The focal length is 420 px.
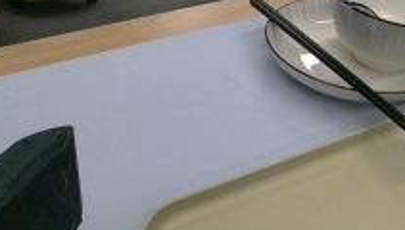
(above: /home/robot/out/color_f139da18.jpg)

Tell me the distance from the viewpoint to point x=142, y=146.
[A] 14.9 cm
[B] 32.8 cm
[B] 32.8 cm
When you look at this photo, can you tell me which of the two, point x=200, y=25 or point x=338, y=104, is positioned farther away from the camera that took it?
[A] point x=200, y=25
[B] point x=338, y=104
[A] point x=200, y=25
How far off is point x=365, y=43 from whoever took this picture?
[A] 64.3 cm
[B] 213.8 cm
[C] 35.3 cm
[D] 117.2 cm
[C] 35.3 cm
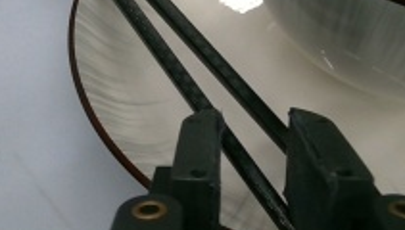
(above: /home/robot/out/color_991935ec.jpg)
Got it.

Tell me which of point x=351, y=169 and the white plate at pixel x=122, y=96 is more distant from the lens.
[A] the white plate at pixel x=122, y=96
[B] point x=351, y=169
[A] the white plate at pixel x=122, y=96
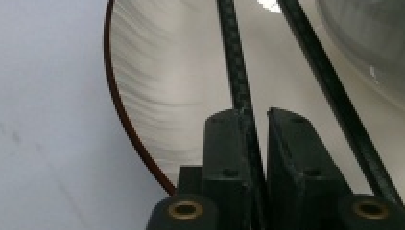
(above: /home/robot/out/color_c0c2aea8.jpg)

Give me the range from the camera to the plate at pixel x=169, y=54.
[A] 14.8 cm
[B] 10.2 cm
[A] 14.8 cm
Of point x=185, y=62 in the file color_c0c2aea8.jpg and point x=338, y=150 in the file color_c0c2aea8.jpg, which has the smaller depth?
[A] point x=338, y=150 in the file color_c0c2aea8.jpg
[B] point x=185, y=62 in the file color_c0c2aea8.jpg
[A] point x=338, y=150 in the file color_c0c2aea8.jpg
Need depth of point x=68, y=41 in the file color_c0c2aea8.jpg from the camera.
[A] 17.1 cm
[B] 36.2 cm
[A] 17.1 cm
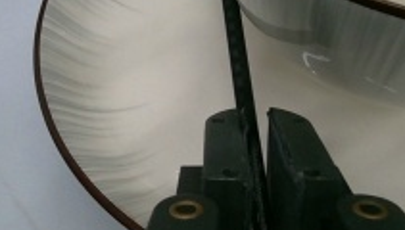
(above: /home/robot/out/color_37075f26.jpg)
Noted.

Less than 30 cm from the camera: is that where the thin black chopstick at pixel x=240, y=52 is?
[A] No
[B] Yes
[B] Yes
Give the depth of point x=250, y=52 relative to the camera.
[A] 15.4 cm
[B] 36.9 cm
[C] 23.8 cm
[A] 15.4 cm
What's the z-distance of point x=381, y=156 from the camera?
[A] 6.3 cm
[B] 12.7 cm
[B] 12.7 cm
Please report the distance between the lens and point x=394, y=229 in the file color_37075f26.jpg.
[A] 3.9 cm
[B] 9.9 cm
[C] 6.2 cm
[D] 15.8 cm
[C] 6.2 cm
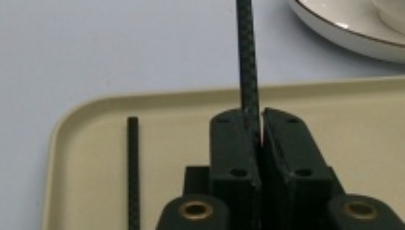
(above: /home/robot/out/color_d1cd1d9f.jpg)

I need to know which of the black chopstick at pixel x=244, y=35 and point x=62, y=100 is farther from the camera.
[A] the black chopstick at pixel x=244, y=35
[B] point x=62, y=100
[B] point x=62, y=100
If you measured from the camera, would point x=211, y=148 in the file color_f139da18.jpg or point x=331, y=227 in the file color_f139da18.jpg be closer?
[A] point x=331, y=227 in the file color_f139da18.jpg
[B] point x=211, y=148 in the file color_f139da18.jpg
[A] point x=331, y=227 in the file color_f139da18.jpg
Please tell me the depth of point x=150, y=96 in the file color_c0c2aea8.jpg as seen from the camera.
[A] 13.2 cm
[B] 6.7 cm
[A] 13.2 cm
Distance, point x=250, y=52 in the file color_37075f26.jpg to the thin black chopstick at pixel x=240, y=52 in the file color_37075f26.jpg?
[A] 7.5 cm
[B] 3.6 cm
[B] 3.6 cm
